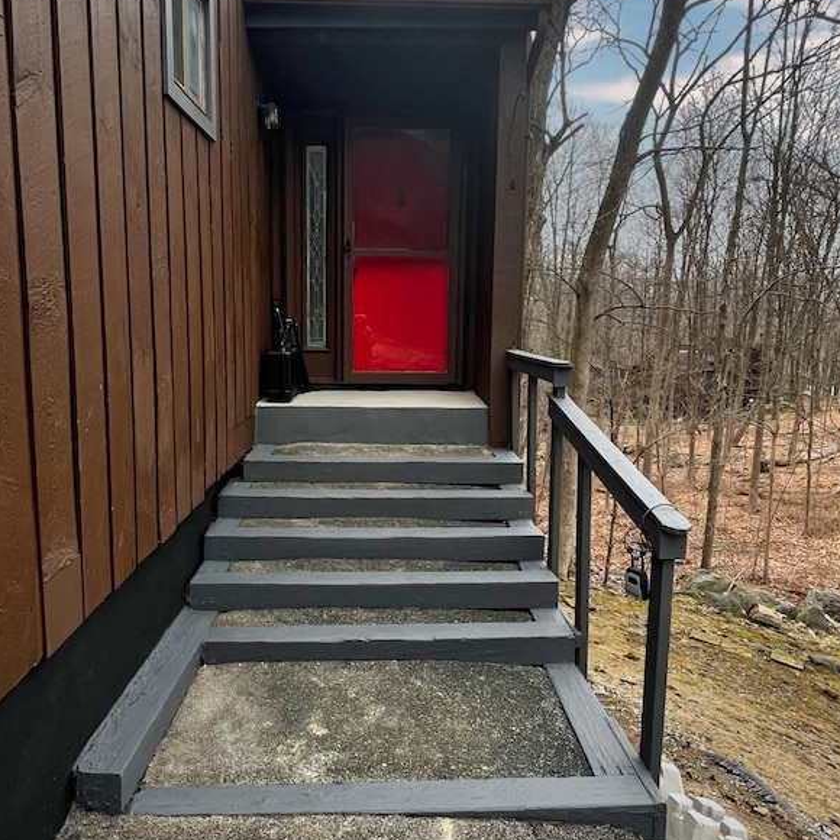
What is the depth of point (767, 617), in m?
6.414
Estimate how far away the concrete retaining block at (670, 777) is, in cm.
205.3
